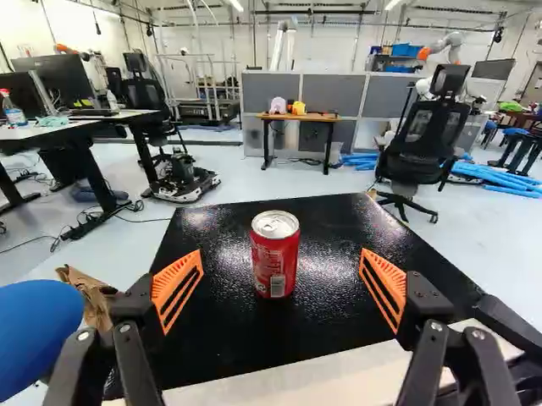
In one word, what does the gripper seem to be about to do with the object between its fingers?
grasping
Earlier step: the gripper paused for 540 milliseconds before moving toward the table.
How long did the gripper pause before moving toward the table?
540 milliseconds
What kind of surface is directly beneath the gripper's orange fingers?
a black tabletop
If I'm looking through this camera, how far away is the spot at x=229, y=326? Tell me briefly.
Around 0.237 m.
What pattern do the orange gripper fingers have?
slots with ribs between them
